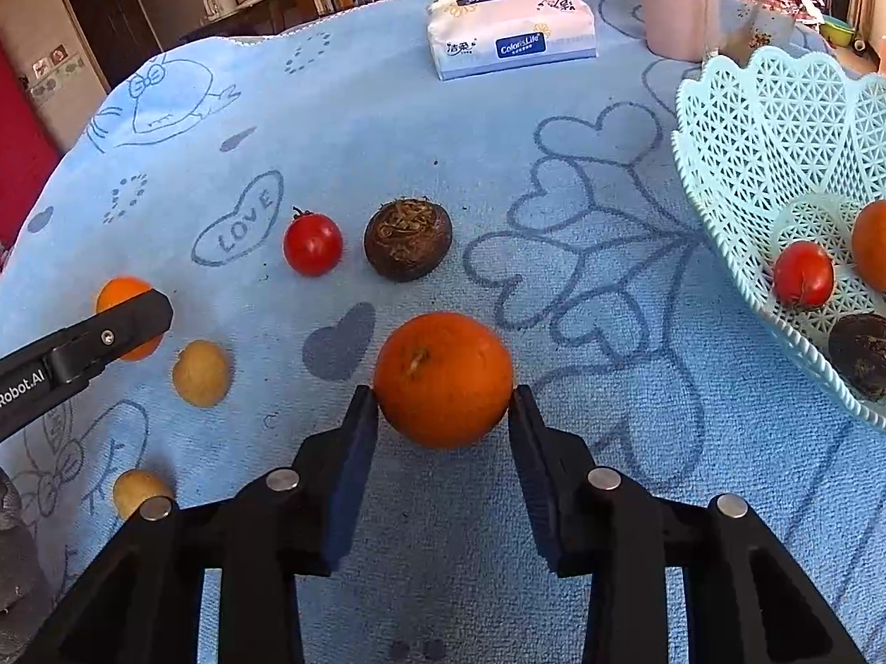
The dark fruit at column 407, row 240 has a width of 0.038 m.
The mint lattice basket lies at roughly 0.160 m from the camera.
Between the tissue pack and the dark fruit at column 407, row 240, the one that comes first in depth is the dark fruit.
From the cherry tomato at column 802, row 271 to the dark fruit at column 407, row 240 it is 0.158 m.
